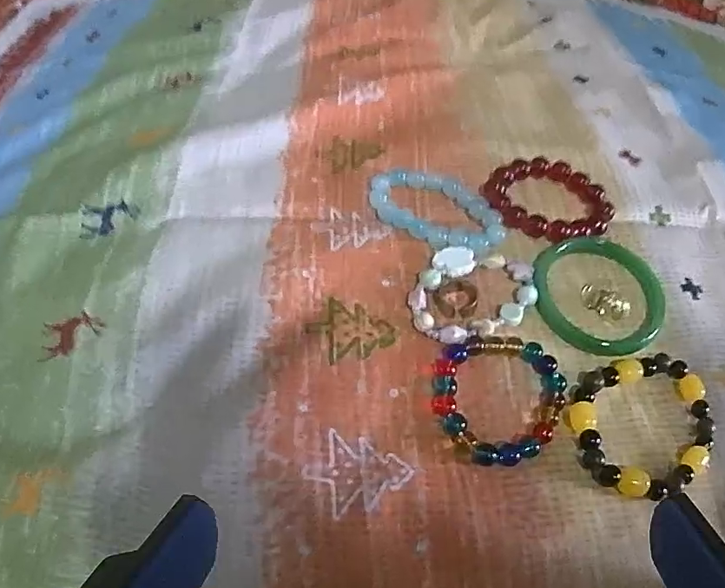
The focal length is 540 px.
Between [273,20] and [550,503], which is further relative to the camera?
[273,20]

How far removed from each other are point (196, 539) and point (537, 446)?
0.152 meters

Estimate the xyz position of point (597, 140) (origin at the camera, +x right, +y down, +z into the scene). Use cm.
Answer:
(16.1, -11.2, 34.0)

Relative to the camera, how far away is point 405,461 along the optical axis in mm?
202

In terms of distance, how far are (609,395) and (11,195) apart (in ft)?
1.244

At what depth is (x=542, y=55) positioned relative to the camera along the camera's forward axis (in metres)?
0.422

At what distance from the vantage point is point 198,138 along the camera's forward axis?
0.328 m

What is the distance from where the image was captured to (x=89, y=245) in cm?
27.1

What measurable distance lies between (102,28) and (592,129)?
0.480 meters

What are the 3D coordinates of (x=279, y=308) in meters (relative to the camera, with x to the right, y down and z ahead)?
(-0.039, 0.006, 0.248)

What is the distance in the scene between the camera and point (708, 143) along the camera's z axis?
0.352 meters

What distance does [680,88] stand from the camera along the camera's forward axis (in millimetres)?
413

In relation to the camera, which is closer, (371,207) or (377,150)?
(371,207)

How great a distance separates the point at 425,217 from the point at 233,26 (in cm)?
29.2

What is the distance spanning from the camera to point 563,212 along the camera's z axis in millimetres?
294

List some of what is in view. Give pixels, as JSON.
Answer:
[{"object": "green bangle", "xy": [601, 296]}, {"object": "small ring", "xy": [458, 300]}]

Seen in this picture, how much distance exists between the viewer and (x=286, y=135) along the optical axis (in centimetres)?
33.2

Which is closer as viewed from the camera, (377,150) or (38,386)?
(38,386)
